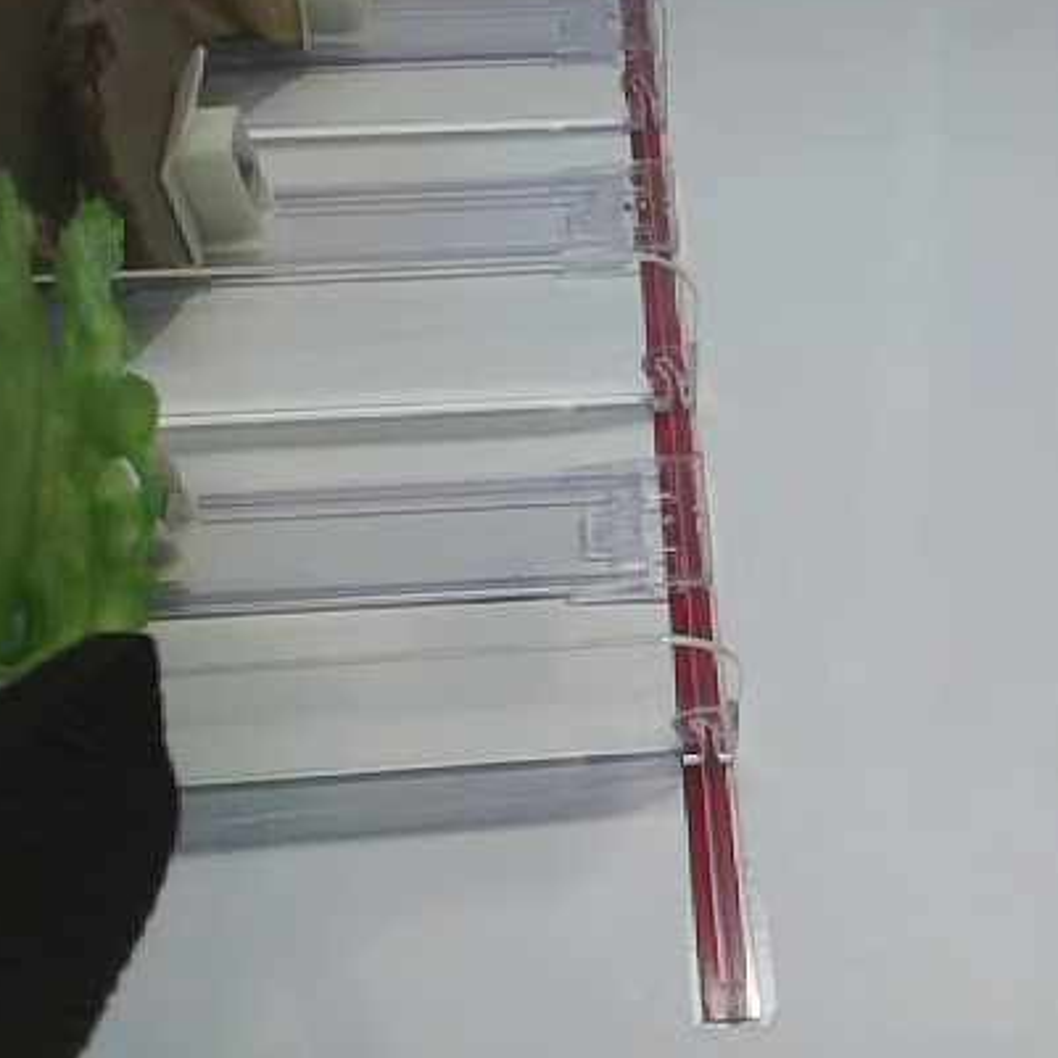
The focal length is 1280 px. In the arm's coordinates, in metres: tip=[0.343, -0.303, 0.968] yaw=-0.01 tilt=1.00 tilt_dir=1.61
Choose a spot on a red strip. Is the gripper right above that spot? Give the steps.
Red strip: pixel (676, 492)
Where the gripper would land: (685, 1048)
Error right in the image ≈ 0.000 m
Error up in the image ≈ 0.135 m
Image right, in the arm's axes = (cos(yaw), sin(yaw)) = (cos(-0.01), sin(-0.01)) = (1.000, -0.010)
Image up, in the arm's axes = (-sin(yaw), cos(yaw)) = (0.010, 1.000)
Move = error right · image right + error up · image up = 0.000 · (1.000, -0.010) + 0.135 · (0.010, 1.000) = (0.001, 0.135) m
Target = tip + move = (0.343, -0.303) + (0.001, 0.135) = (0.344, -0.168) m
Distance to move = √(0.001² + 0.135²) = 0.135 m
Lined up (within 0.02 m)? 0.135 ≥ 0.02, so no
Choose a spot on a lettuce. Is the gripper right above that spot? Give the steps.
Lettuce: pixel (27, 460)
Where the gripper would land: (685, 1048)
Error right in the image ≈ -0.124 m
Error up in the image ≈ 0.091 m
Image right, in the arm's axes = (cos(yaw), sin(yaw)) = (cos(-0.01), sin(-0.01)) = (1.000, -0.010)
Image up, in the arm's axes = (-sin(yaw), cos(yaw)) = (0.010, 1.000)
Move = error right · image right + error up · image up = -0.124 · (1.000, -0.010) + 0.091 · (0.010, 1.000) = (-0.123, 0.092) m
Target = tip + move = (0.343, -0.303) + (-0.123, 0.092) = (0.220, -0.211) m
Distance to move = √((-0.123)² + 0.092²) = 0.154 m
Lined up (within 0.02 m)? 0.154 ≥ 0.02, so no
